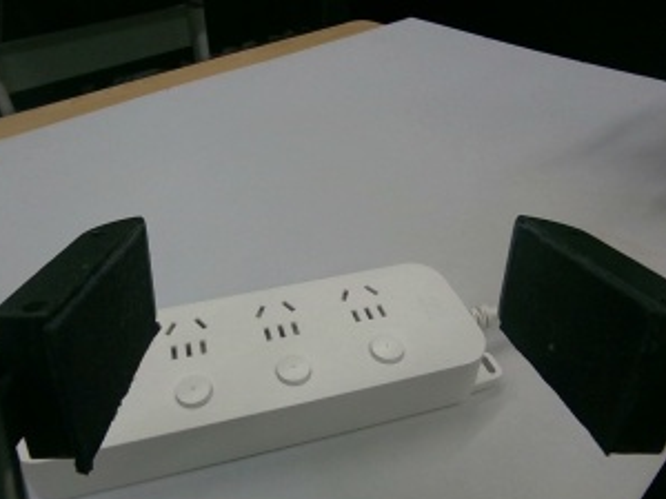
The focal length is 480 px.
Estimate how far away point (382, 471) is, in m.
0.20
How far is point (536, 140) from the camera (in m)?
0.42
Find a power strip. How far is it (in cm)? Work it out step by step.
Location: (283, 367)
Opposite edges: (232, 298), (269, 448)
Apparent size = sqrt((269 - 232)^2 + (448 - 298)^2) = 154 px
Actual size ≈ 7.2 cm
Distance = focal length * actual size / apparent size = 480 * 7.2 / 154 = 22.4 cm
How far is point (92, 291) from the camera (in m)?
0.08
